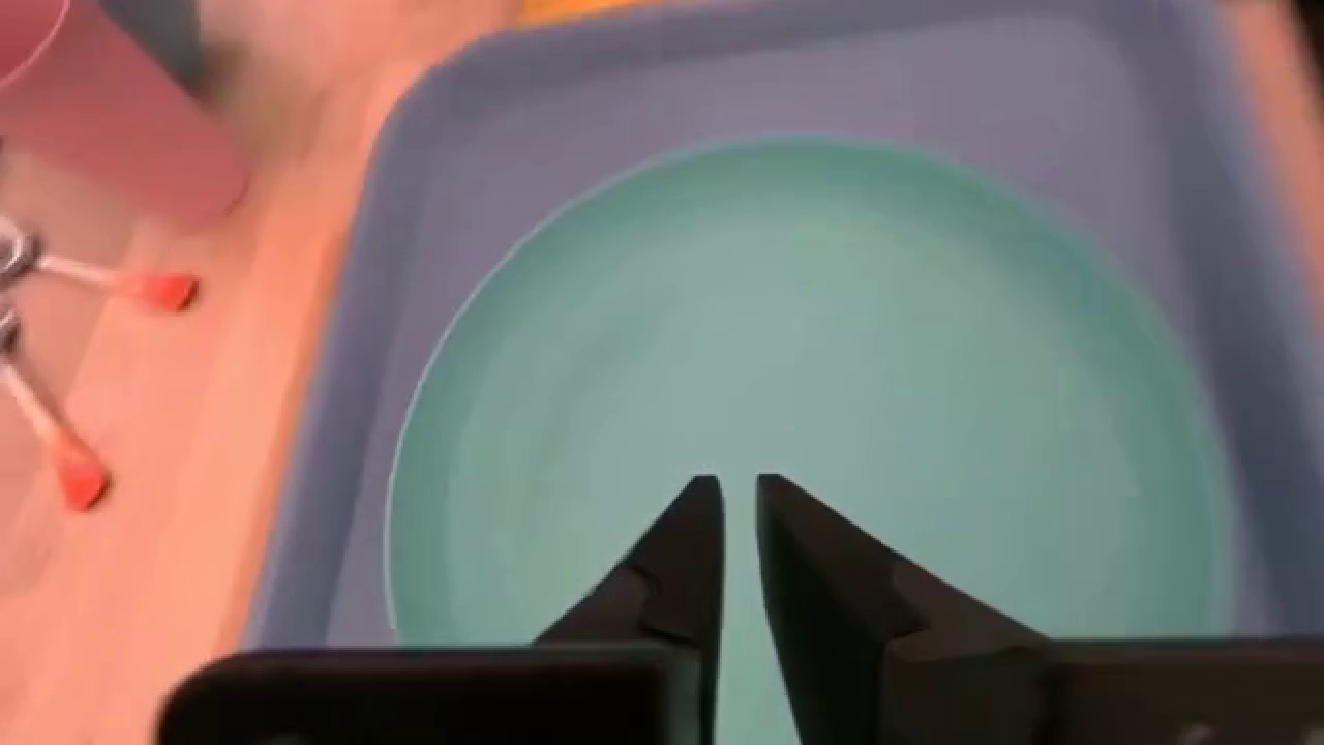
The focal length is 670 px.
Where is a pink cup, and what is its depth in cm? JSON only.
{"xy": [98, 112], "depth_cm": 29.4}
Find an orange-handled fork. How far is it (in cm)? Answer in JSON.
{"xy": [85, 477], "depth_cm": 31.7}
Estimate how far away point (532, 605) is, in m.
0.24
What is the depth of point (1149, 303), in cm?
22.2
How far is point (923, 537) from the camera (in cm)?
21.2
